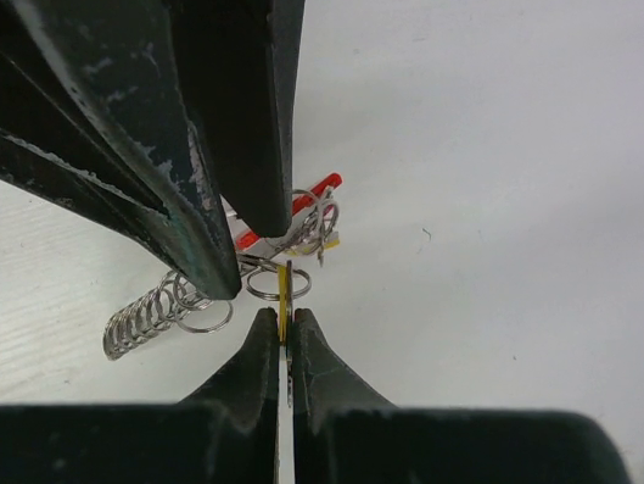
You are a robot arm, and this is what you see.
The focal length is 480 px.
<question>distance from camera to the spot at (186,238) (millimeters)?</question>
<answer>Around 104 mm</answer>
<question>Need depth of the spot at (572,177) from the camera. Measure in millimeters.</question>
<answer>Around 359 mm</answer>
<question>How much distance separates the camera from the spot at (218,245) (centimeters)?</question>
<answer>Around 10.6 cm</answer>
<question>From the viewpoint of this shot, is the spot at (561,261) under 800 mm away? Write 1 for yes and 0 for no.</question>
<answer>1</answer>
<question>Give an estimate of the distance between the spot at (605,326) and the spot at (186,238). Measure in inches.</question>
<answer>Around 15.3 in</answer>
